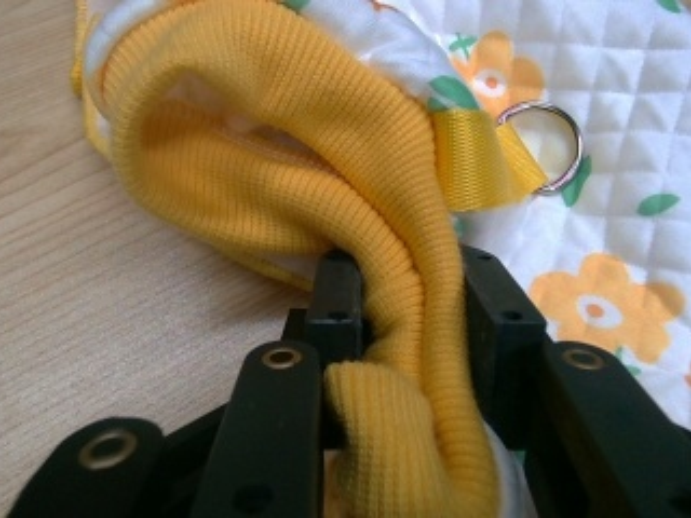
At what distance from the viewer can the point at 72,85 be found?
0.442 ft

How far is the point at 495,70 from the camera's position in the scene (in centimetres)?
12.8

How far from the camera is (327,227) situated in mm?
83

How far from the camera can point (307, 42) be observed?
7.4 cm

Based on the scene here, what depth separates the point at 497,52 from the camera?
4.99 inches

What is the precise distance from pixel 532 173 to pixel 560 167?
0.018 meters

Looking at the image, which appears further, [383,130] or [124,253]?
[124,253]

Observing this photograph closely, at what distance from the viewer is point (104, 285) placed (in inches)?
4.40

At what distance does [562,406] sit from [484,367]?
1.6 cm

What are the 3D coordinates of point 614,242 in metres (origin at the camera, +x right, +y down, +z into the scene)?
(0.067, -0.004, 0.114)

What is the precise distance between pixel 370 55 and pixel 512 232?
0.159ft

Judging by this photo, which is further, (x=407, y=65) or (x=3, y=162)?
(x=3, y=162)

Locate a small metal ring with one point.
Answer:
(551, 145)

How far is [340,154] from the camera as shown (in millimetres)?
80

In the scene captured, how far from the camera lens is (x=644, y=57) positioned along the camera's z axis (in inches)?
4.49

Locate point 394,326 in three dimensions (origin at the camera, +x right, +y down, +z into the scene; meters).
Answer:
(0.009, 0.012, 0.082)

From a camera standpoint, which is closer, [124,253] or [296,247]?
[296,247]
